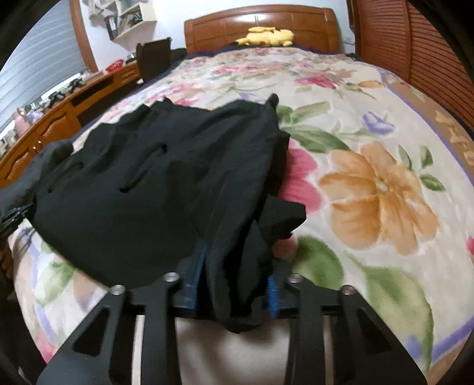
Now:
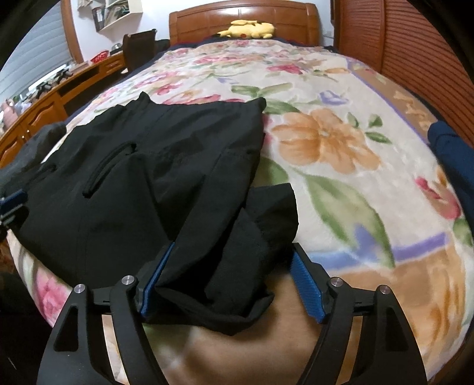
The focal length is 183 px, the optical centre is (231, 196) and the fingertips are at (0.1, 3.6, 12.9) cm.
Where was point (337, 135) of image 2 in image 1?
[395, 186]
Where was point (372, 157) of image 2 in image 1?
[431, 217]
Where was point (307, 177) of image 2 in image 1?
[368, 273]
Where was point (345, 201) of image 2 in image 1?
[405, 307]
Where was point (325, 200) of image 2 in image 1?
[385, 313]
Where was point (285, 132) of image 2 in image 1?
[337, 187]
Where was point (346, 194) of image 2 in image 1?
[407, 292]
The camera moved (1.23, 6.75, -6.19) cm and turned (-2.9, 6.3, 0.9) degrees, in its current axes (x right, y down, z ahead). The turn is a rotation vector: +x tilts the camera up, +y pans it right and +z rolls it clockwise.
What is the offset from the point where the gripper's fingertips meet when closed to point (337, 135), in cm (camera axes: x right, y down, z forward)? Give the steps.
In image 1: (395, 186)
Lens distortion: too large to triangulate
Depth ~ 22.1 cm
Right of the camera ~ 15.3 cm
Down from the camera ~ -8.8 cm
Offset = (right, down, depth) - fingertips = (15.3, -8.8, 22.1) - (0.1, 3.6, 12.9) = (15.2, -12.4, 9.2) cm
If I closed now, would that point be between the fingertips? no
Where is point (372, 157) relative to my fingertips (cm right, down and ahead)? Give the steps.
In image 1: (431, 217)
Lens distortion: too large to triangulate
Depth ~ 18.9 cm
Right of the camera ~ 19.1 cm
Down from the camera ~ -5.3 cm
Offset = (right, down, depth) - fingertips = (19.1, -5.3, 18.9) - (0.1, 3.6, 12.9) = (19.0, -8.9, 6.0) cm
If I closed now, would that point be between the fingertips? no
